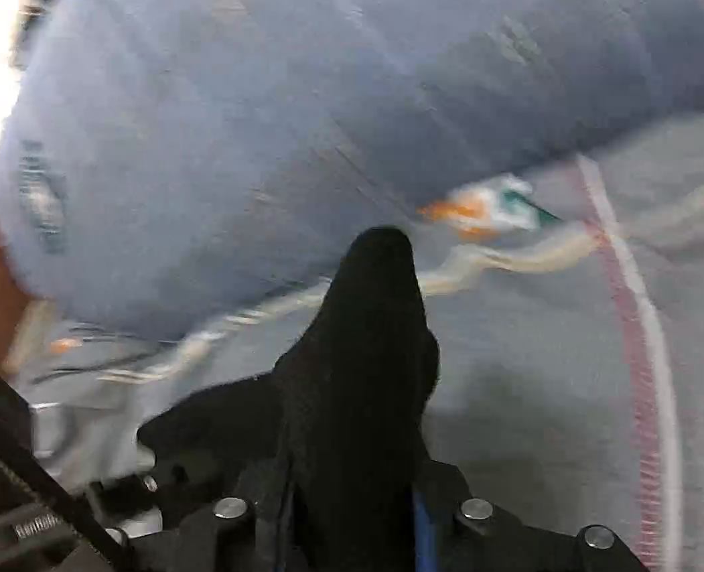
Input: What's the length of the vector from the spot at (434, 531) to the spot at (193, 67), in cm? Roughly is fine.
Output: I get 36cm.
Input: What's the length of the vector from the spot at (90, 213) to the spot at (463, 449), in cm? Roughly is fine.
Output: I get 48cm.
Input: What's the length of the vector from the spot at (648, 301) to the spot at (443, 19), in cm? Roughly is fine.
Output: I get 21cm.
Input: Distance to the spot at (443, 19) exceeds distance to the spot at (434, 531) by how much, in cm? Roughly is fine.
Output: Roughly 16cm farther from the camera.
